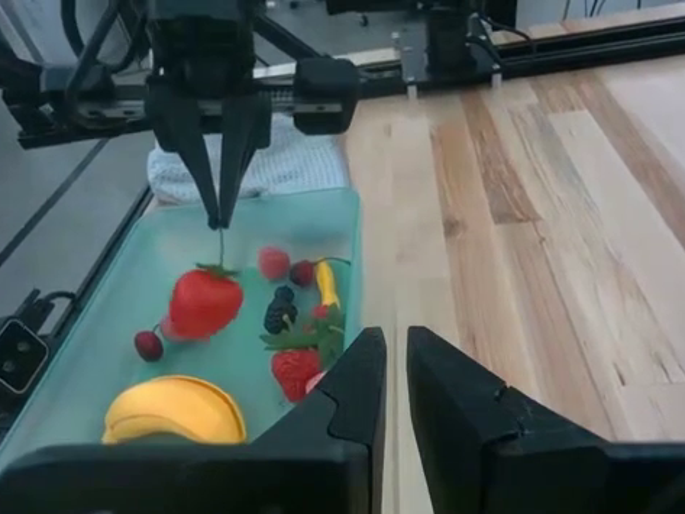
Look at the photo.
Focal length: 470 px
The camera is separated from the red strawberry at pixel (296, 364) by 25.5 cm.
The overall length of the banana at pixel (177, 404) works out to 8.2 cm.
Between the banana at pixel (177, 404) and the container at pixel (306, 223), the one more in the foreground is the banana.
